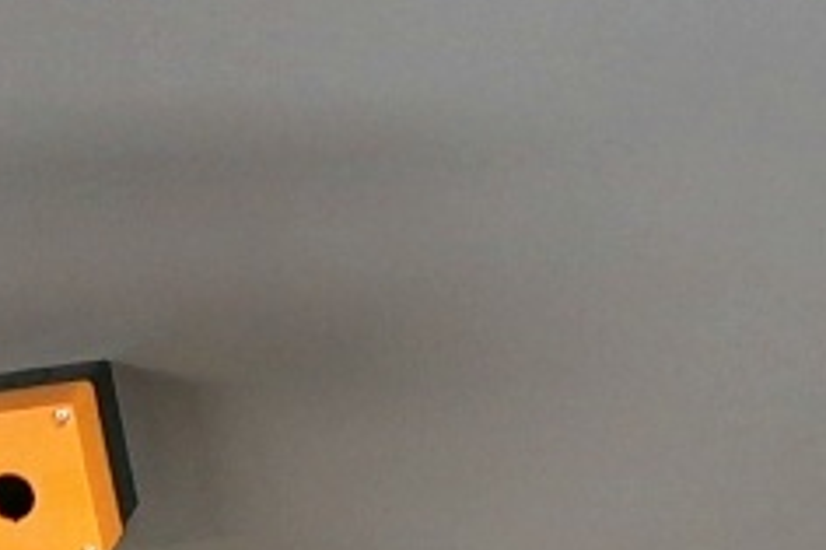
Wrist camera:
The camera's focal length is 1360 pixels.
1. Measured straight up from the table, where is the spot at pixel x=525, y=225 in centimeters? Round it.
0 centimetres
